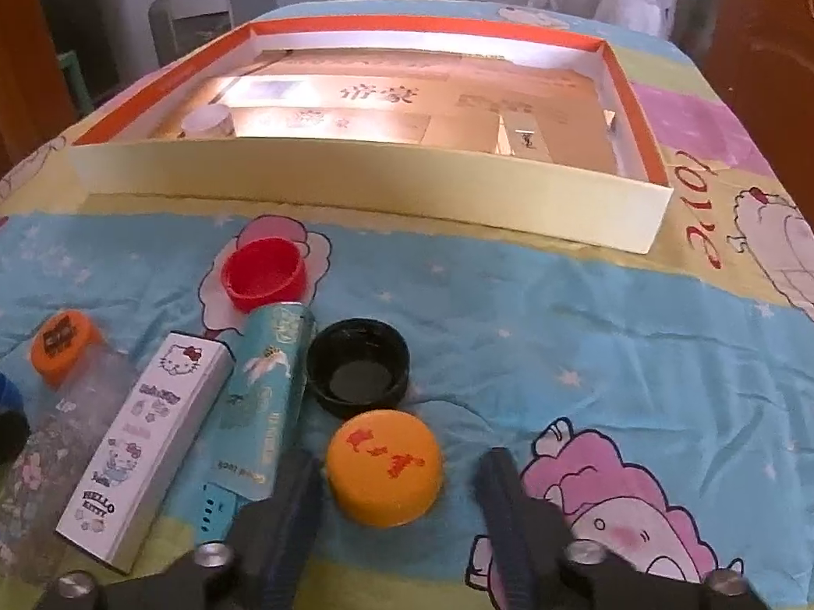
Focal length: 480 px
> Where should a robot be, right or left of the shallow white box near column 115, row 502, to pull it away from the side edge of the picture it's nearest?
right
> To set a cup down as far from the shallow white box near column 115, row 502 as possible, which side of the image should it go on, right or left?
right
